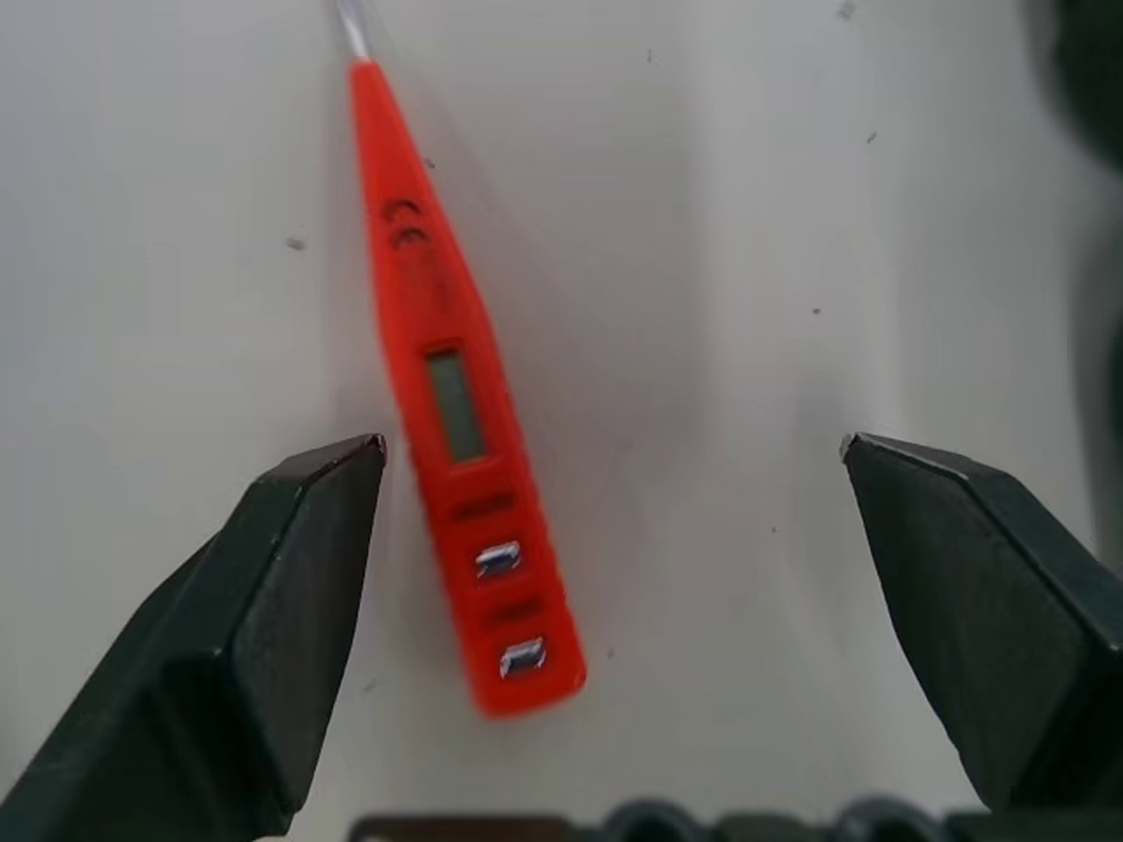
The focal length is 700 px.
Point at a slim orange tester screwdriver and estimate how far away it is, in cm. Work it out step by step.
Pixel: (446, 385)
Opposite edges: (387, 368), (492, 339)
Span in pixels = √((492 − 387)² + (368 − 339)²) = 109 px
True span ≈ 1.7 cm
Depth = focal length × true span ÷ span in pixels = 700 × 1.7 ÷ 109 = 10.9 cm
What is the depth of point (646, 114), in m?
0.13
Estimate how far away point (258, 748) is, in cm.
6.2
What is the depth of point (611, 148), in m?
0.13
